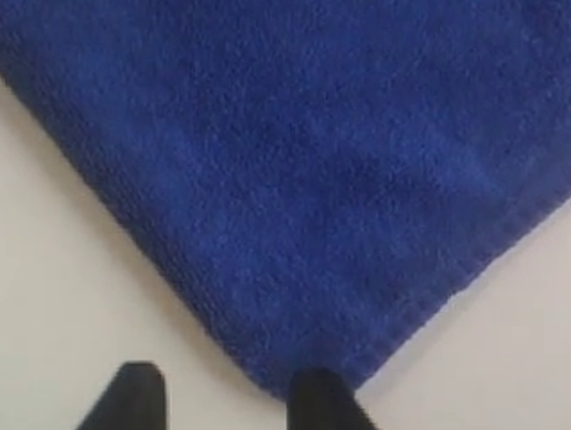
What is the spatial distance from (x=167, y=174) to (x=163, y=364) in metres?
0.044

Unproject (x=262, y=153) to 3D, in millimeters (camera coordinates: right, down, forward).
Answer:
(-5, -14, 204)

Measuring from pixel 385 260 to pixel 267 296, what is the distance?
2.9 cm

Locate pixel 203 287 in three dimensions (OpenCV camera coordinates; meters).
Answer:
(-0.018, 0.016, 0.196)

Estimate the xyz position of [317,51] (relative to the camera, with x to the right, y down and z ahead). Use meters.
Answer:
(0.008, -0.039, 0.209)

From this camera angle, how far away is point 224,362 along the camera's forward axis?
206 millimetres

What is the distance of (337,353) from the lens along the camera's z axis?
0.656 ft

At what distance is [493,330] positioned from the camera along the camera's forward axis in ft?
0.714

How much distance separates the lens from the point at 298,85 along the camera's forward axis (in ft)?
0.680

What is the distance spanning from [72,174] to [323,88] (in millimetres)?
62

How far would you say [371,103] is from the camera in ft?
0.689

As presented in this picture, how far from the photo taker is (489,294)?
0.218m

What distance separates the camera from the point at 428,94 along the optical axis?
0.213 meters

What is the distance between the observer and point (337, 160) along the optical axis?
20.7 cm

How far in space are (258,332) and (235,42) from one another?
0.067 metres

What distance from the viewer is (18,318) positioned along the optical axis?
0.649 ft

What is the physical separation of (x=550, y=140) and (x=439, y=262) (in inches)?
1.60

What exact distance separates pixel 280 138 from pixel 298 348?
48 mm
